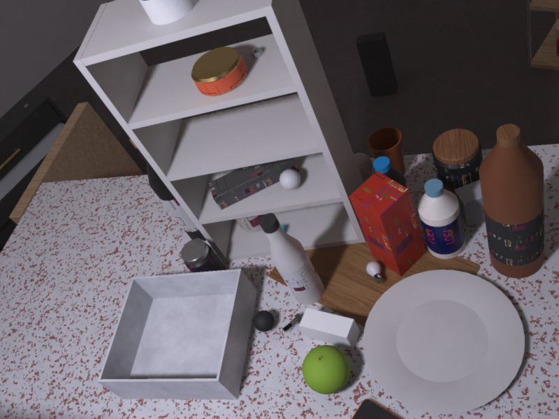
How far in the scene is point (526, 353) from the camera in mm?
896

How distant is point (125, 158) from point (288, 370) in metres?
1.565

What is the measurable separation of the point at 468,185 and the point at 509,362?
0.325 m

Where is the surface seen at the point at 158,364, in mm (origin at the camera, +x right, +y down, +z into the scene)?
(-237, 303, 1118)

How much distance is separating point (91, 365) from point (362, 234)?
61.5 cm

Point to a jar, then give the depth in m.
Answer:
[457, 158], 1.041 m

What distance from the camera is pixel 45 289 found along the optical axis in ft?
4.492

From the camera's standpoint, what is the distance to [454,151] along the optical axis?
41.49 inches

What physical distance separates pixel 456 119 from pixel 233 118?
1589mm

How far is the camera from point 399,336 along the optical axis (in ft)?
3.217

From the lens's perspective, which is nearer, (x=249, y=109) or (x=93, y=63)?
(x=93, y=63)

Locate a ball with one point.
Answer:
[290, 179]

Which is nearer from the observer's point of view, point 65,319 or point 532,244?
point 532,244

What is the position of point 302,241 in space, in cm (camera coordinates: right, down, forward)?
(4.7, 6.7, 117.3)

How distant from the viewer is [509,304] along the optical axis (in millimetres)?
938

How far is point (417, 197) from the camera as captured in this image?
1159 mm

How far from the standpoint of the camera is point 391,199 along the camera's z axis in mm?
935

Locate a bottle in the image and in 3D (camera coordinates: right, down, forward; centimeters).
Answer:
(513, 204), at (34.1, -0.7, 83.1)

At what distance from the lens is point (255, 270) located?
1185mm

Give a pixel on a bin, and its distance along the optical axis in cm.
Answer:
(182, 337), 113.9 cm
